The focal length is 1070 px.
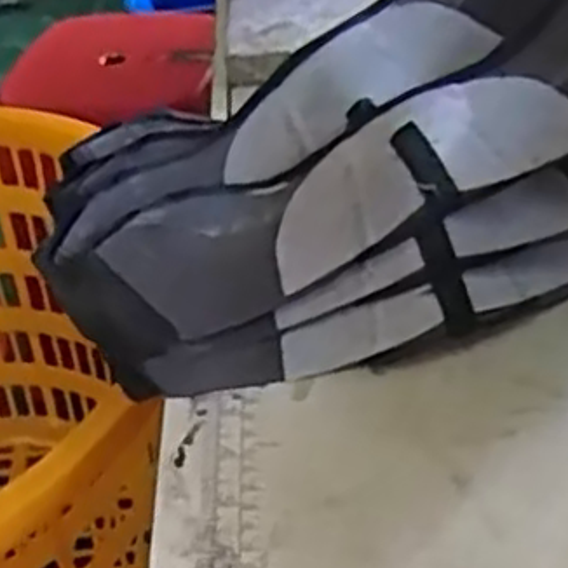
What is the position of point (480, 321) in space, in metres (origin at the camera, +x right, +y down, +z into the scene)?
(0.088, 0.017, 0.478)

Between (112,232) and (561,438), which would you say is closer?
(561,438)

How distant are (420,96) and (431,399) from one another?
137 mm

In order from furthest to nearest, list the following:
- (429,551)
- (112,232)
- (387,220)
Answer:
1. (112,232)
2. (387,220)
3. (429,551)

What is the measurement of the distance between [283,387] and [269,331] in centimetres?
2.8

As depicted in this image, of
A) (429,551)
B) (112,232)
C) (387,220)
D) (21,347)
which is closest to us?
(429,551)

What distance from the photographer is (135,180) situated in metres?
0.533

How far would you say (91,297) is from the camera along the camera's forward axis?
1.727ft

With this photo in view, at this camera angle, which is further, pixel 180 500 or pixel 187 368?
pixel 187 368

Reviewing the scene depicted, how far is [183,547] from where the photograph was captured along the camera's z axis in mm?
426

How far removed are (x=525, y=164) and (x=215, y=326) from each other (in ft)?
0.520

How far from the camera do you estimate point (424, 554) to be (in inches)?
16.13

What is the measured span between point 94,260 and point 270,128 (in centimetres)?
10.7

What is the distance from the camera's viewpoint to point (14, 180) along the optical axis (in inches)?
33.71

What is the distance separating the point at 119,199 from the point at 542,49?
213 millimetres

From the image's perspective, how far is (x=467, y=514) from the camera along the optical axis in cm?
42.2

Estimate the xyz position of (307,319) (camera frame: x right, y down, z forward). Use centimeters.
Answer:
(1.1, 1.6, 49.2)

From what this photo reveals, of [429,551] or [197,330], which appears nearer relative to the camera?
[429,551]

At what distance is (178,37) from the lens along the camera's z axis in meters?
1.483

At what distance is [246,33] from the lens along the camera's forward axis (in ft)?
2.631

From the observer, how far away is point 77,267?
1.722 feet

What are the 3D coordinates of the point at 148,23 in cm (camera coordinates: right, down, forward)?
(-19.2, -37.1, 154.2)

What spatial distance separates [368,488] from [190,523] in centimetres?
7.3
